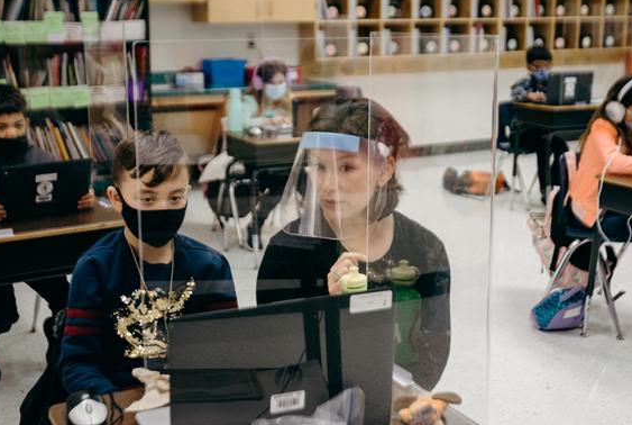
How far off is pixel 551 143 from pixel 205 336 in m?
3.73

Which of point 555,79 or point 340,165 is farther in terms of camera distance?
point 555,79

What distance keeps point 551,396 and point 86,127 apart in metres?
2.20

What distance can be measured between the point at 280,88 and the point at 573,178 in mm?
1474

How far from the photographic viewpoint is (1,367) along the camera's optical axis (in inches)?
132

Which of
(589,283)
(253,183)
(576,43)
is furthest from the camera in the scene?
(576,43)

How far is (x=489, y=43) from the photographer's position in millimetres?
1448

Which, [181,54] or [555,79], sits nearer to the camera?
[181,54]

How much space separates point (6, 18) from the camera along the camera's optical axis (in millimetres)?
4956

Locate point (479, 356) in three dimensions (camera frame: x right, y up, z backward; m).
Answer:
(0.33, -0.29, -1.66)

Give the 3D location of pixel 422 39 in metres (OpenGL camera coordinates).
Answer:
(0.25, 0.40, -1.88)

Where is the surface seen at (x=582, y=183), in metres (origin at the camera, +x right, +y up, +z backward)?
(1.21, 0.13, -3.68)

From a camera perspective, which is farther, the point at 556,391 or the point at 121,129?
the point at 556,391

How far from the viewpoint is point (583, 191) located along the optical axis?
3673mm

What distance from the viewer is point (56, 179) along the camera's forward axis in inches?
115

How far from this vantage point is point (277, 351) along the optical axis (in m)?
1.25

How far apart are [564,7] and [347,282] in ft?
26.2

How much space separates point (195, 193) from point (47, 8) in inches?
150

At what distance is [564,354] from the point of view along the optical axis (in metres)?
3.51

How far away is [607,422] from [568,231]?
3.50 ft

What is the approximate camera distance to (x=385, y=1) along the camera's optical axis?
25.2ft

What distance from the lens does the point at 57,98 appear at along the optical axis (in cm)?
487

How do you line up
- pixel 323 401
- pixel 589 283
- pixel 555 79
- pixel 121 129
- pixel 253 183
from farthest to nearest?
pixel 555 79, pixel 589 283, pixel 253 183, pixel 121 129, pixel 323 401
